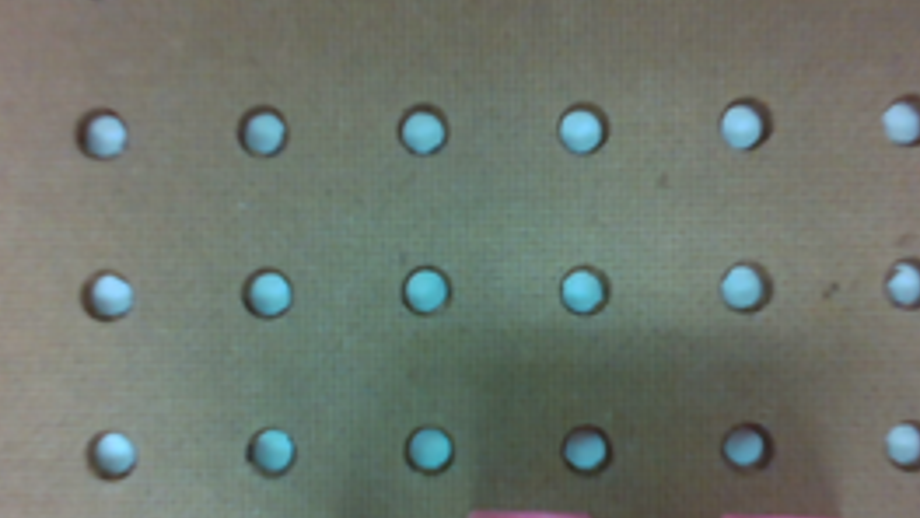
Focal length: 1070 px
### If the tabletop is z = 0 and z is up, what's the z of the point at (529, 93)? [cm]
0.0 cm

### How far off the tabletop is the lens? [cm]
17.0 cm

